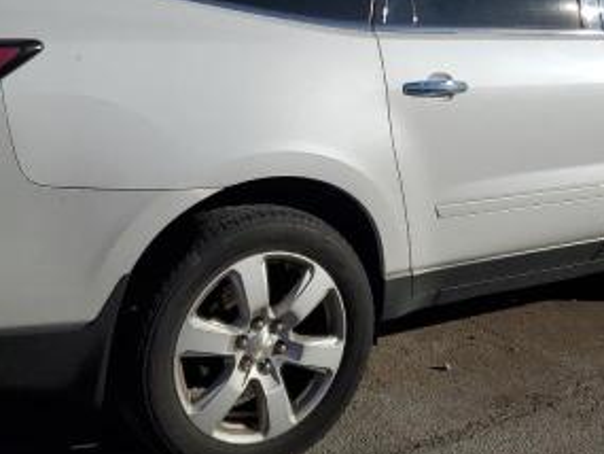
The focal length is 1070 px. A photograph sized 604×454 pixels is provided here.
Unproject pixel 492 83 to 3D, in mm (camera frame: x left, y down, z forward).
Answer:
(-621, -464, 3443)

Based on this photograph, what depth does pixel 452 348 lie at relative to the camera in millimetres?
4224

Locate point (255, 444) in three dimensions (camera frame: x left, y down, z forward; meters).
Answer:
(0.13, 0.63, 3.22)

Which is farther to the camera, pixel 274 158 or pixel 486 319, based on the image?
pixel 486 319

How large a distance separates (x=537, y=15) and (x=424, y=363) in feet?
4.46

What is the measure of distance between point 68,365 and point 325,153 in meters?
0.91

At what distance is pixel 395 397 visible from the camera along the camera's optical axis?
379 centimetres

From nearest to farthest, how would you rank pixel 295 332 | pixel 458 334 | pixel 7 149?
pixel 7 149 → pixel 295 332 → pixel 458 334

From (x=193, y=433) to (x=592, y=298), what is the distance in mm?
2364

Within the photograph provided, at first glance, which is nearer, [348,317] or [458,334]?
[348,317]

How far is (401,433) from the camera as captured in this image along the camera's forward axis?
3.52 m

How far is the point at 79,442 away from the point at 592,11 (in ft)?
7.49

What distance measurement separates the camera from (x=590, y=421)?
3600 millimetres

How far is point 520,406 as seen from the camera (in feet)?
12.2

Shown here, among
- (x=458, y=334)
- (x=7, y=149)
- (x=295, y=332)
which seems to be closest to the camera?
(x=7, y=149)

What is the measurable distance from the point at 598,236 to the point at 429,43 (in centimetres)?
109

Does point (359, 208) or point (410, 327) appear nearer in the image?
point (359, 208)

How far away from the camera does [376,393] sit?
3.82m

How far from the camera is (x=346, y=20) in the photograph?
127 inches

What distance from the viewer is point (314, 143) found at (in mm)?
3077

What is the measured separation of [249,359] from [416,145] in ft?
2.71

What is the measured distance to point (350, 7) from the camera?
10.7 feet

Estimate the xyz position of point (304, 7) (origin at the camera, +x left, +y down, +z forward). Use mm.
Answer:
(-6, -657, 3178)
